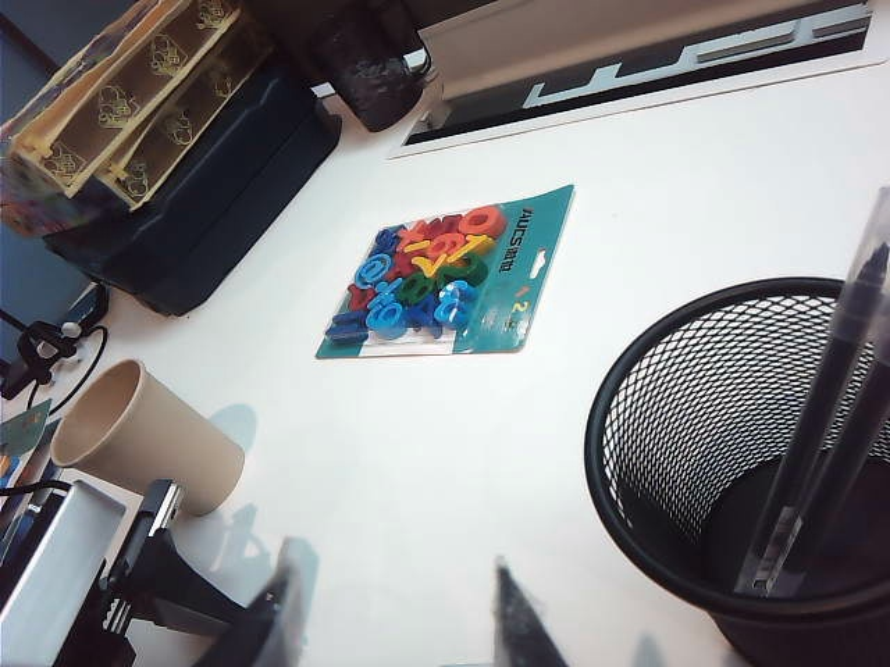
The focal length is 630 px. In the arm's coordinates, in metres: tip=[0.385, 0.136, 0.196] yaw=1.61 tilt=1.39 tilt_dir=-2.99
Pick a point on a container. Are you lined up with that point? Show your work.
Container: pixel (654, 418)
Spot straight below the gripper: below the picture
Gap right in the picture ≈ 0.028 m
Gap up in the picture ≈ 0.080 m
Picture right, in the arm's axes = (cos(yaw), sin(yaw)) = (cos(1.61), sin(1.61)) = (-0.039, 0.999)
Picture up, in the arm's axes = (-sin(yaw), cos(yaw)) = (-0.999, -0.039)
Move = gap right * picture right + gap up * picture up = 0.028 * (-0.039, 0.999) + 0.080 * (-0.999, -0.039) = (-0.081, 0.025) m
Goal = tip + move = (0.385, 0.136) + (-0.081, 0.025) = (0.304, 0.161) m
Length of the move = sqrt((-0.081)^2 + 0.025^2) = 0.085 m
Lined up (within 0.02 m)? 0.085 >= 0.02, so no
